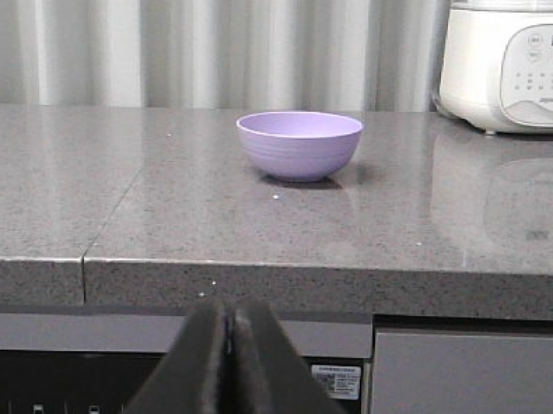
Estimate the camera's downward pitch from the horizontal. Roughly 19 degrees.
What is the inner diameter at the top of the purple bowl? Roughly 5.0 in.
